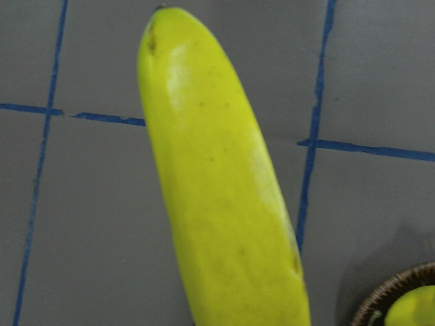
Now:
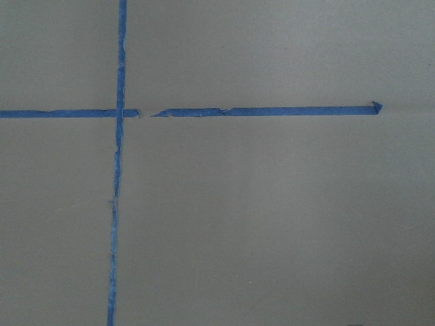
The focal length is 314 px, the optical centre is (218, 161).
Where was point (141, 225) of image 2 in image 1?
[52, 202]
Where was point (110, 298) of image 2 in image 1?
[25, 254]
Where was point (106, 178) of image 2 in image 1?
[33, 162]
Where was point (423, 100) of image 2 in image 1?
[279, 129]
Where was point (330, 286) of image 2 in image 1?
[181, 274]
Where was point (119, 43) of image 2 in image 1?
[55, 55]
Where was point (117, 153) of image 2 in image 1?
[43, 143]
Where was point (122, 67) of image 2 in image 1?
[55, 75]
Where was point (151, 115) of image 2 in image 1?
[70, 115]
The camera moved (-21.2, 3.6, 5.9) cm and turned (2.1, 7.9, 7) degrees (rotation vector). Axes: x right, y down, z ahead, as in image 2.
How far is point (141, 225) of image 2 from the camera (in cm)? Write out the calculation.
Same point in image 1: (52, 202)
Lens distortion: small
With the camera's turn undone = (52, 202) rotated by (-2.1, -7.9, -7) degrees = (-2, 243)
Disparity in x = -2 - 141 = -143 px
Pixels from centre = -2 - 218 = -220 px
Depth = (focal length * move right - pixels from centre * move ahead) / disparity = (314 * (-21.2) - (-220) * 5.9) / (-143) = (-6656.8 - (-1298)) / (-143) = -5358.8 / (-143) = 37.5 cm
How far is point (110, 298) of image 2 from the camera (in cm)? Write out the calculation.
Same point in image 1: (25, 254)
Lens distortion: small
With the camera's turn undone = (25, 254) rotated by (-2.1, -7.9, -7) degrees = (-28, 305)
Disparity in x = -28 - 110 = -138 px
Pixels from centre = -28 - 218 = -246 px
Depth = (focal length * move right - pixels from centre * move ahead) / disparity = (314 * (-21.2) - (-246) * 5.9) / (-138) = (-6656.8 - (-1451.4)) / (-138) = -5205.4 / (-138) = 37.7 cm
